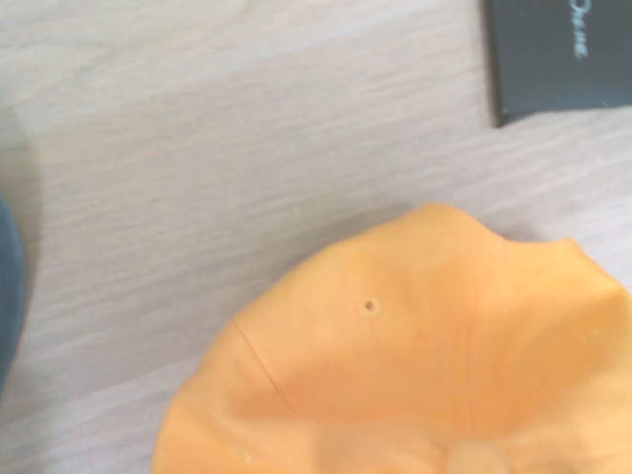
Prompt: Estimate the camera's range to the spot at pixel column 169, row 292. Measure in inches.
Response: I'd say 9.7 inches.

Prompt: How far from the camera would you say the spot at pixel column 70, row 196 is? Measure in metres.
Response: I'd estimate 0.244 metres.

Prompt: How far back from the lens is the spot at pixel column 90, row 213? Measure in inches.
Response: Estimated at 9.6 inches.

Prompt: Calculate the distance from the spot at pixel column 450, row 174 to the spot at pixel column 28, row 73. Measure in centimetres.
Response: Close to 17.6 centimetres.

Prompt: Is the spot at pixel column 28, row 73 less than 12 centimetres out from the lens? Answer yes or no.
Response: No

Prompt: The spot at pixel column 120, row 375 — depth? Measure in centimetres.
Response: I'd say 24.5 centimetres.

